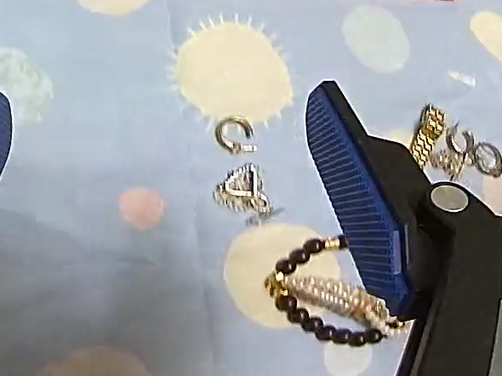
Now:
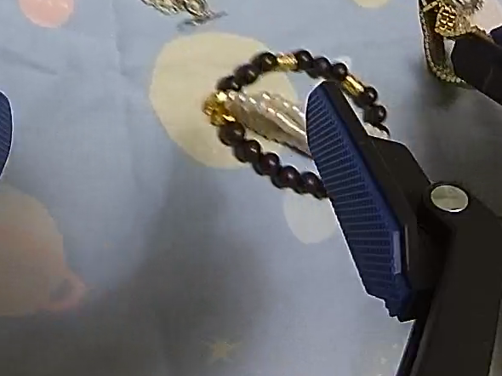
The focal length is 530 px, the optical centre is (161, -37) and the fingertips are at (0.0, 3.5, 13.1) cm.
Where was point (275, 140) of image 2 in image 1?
[320, 306]
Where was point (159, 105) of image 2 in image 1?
[230, 285]
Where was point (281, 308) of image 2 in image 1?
out of view
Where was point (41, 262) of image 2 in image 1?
out of view
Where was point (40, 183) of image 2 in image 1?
[139, 346]
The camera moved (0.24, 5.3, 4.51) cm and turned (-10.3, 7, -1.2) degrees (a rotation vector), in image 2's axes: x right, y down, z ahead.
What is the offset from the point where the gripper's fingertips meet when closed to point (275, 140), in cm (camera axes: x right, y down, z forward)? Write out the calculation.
Same point in image 1: (320, 306)
Lens distortion: too large to triangulate
Depth ≈ 17.1 cm
Right of the camera ≈ 3.9 cm
Down from the camera ≈ 6.1 cm
Offset = (right, down, depth) - fingertips = (3.9, 6.1, 17.1) - (0.0, 3.5, 13.1) = (3.9, 2.6, 4.0) cm
Between the fingers? no
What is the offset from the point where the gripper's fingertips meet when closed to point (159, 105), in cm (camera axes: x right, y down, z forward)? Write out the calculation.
Same point in image 1: (230, 285)
Lens distortion: too large to triangulate
Depth ≈ 17.0 cm
Right of the camera = (x - centre x) · depth / focal length = (159 - 161) · 17.0 / 530 = -0.1 cm
Down from the camera = (y - centre y) · depth / focal length = (105 - (-37)) · 17.0 / 530 = 4.6 cm
Offset = (right, down, depth) - fingertips = (-0.1, 4.6, 17.0) - (0.0, 3.5, 13.1) = (-0.1, 1.1, 3.9) cm
Between the fingers? no
